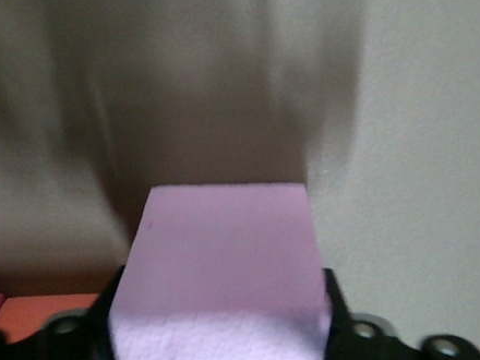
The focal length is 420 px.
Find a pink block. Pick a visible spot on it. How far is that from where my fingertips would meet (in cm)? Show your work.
Where the fingertips would meet: at (226, 299), depth: about 16.4 cm
Pink block: at (223, 294), depth: about 11.8 cm
Ahead = object depth - fingertip depth = 11.8 - 16.4 = -4.6 cm
Right of the fingertips: about 0.2 cm
Down from the fingertips: about -1.9 cm
Straight-line distance = sqrt(ahead^2 + right^2 + down^2) = sqrt((-4.6)^2 + 0.2^2 + (-1.9)^2) = 5.0 cm
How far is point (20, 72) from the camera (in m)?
0.142
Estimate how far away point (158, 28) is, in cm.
13.8
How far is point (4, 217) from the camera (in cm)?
16.8
